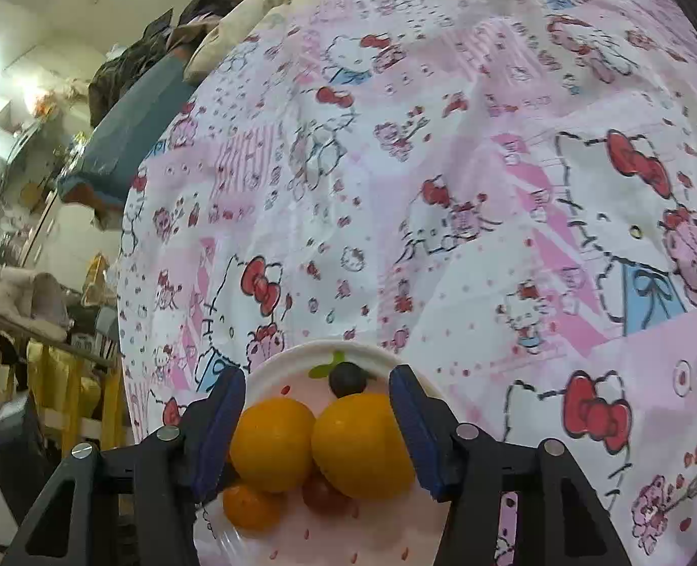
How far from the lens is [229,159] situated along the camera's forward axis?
0.355 m

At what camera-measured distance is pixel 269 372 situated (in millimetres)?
214

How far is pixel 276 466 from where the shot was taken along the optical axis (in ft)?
0.498

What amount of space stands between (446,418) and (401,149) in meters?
0.225

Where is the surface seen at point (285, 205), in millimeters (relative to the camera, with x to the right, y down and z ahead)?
(-60, -76, 292)

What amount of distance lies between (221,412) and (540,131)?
253mm

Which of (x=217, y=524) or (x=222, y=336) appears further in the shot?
(x=222, y=336)

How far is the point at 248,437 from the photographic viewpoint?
0.161 metres

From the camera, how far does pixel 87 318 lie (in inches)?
62.44

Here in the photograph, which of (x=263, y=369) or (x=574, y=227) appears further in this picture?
(x=263, y=369)

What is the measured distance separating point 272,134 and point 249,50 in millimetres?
269

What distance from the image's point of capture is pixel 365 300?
21.1 cm

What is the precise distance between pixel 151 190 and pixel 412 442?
17.29 inches

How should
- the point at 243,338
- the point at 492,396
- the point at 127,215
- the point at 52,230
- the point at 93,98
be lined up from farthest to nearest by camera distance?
the point at 52,230
the point at 93,98
the point at 127,215
the point at 243,338
the point at 492,396

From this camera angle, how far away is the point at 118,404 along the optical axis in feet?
3.491

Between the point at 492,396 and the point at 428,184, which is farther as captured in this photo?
the point at 428,184

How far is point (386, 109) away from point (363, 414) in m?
0.271

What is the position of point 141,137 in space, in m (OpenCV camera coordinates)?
(-0.335, -0.248, 0.393)

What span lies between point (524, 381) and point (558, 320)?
37 mm

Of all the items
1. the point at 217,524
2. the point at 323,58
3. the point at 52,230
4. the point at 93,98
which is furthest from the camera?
the point at 52,230

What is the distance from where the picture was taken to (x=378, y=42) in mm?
322

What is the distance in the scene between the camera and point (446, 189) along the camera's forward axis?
0.205 meters

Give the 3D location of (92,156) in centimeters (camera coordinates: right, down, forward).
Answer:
(-36.5, -19.3, 31.3)
